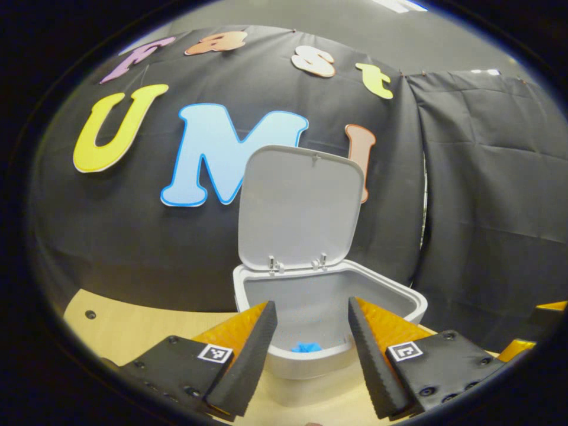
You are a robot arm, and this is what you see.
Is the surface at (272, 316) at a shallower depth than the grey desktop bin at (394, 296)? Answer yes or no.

Yes

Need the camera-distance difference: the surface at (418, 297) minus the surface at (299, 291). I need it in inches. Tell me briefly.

-4.8 inches.

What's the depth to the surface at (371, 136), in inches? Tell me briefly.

Close to 25.9 inches.

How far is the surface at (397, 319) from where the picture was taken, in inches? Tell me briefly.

It's 3.3 inches away.

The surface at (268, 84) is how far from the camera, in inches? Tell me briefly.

About 18.9 inches from the camera.

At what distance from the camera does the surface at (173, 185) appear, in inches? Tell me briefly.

17.1 inches or so.

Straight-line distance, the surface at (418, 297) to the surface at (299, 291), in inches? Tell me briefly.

I'd say 7.3 inches.

